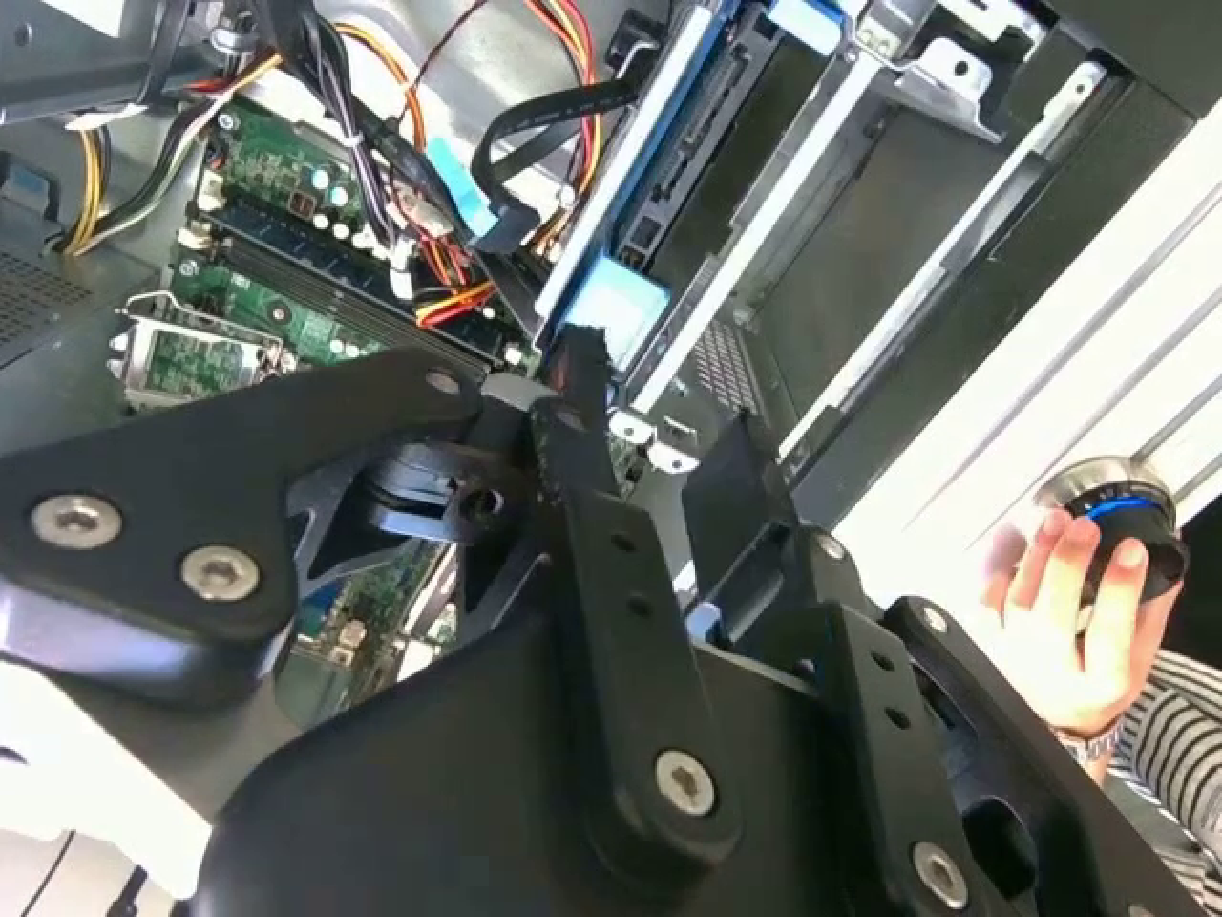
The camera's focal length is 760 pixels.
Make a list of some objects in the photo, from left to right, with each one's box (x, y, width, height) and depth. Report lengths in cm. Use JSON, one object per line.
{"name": "black ribbon cable", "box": [134, 0, 57, 105], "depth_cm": 23.4}
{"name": "green circuit board", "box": [172, 252, 210, 115], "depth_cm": 36.4}
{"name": "green circuit board", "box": [214, 101, 149, 126], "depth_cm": 32.1}
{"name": "yellow and red wire", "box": [416, 281, 80, 48], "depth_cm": 28.6}
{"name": "black ribbon cable", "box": [472, 80, 168, 174], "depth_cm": 21.7}
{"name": "metal drive bracket", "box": [609, 409, 90, 67], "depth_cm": 22.6}
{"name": "metal drive bracket", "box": [880, 38, 122, 105], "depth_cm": 17.4}
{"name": "silver wristwatch", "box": [1052, 718, 71, 48], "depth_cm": 44.6}

